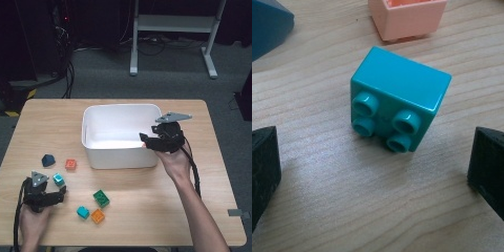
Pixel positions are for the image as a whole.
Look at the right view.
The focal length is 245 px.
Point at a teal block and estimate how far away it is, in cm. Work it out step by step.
Position in the image: (400, 105)
Edge pixels: (350, 83), (433, 117)
Span in the image = √((433 - 350)² + (117 - 83)²) = 90 px
Actual span ≈ 3.1 cm
Depth = focal length · actual span / span in the image = 245 · 3.1 / 90 = 8.4 cm
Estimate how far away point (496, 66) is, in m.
0.132
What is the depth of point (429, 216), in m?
0.095
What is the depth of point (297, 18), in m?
0.150
